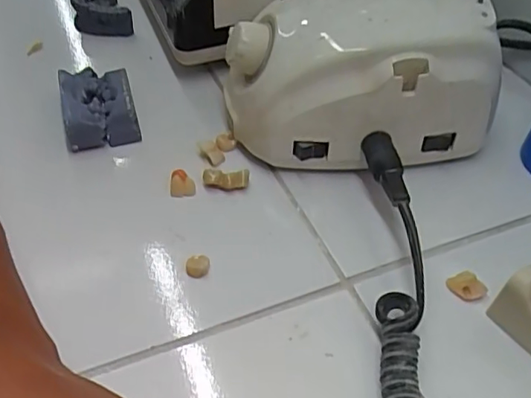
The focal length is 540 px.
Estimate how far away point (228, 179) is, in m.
0.302
